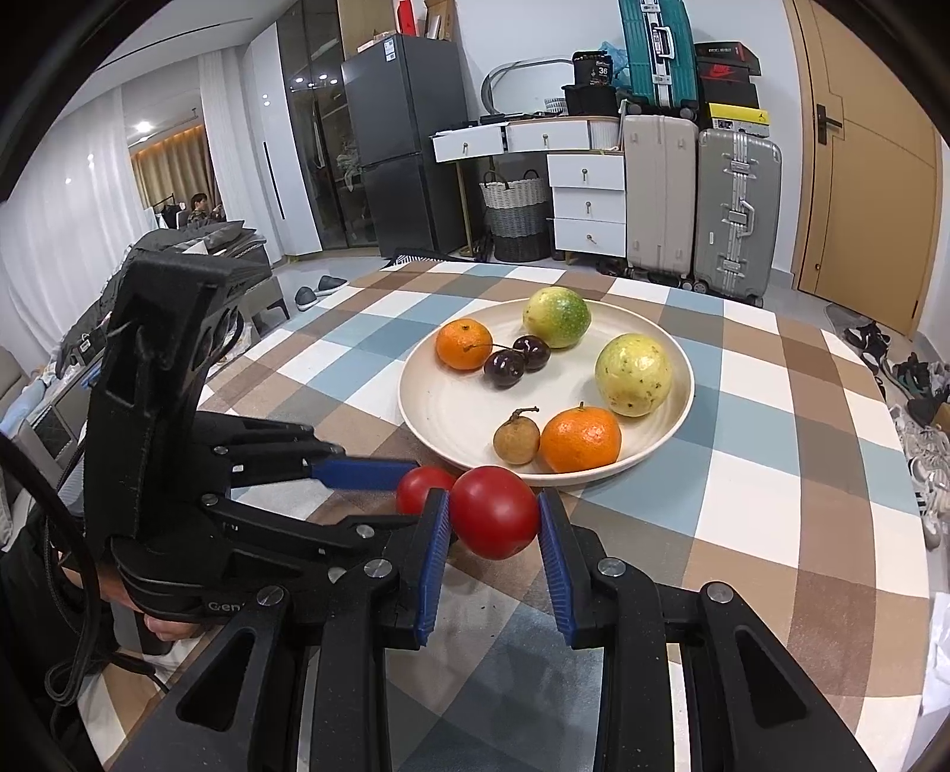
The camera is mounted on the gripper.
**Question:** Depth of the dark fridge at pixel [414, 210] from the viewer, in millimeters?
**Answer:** Roughly 1794 mm.

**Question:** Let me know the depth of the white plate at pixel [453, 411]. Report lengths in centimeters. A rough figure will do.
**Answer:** 25 cm or so.

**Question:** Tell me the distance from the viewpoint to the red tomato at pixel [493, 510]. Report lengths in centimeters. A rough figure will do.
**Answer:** I'd estimate 11 cm.

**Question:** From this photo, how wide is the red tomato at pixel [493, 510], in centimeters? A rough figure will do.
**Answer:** That'd be about 3 cm.

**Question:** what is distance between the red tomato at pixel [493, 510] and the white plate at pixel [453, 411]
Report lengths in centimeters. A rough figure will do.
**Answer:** It's about 14 cm.

